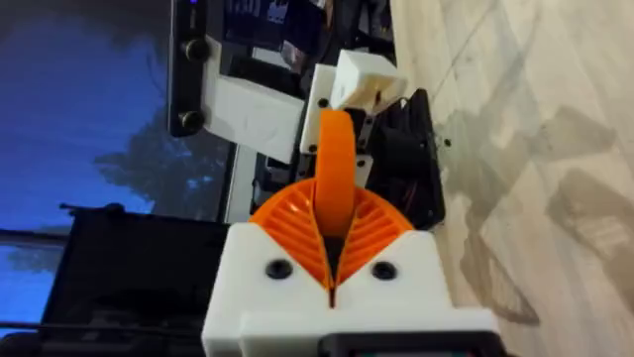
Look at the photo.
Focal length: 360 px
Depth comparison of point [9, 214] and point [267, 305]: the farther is point [9, 214].
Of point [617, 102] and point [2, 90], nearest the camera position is point [617, 102].
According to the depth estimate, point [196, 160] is 249 cm from the camera.
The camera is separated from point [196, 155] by 250 cm.
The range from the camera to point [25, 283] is 195 cm.
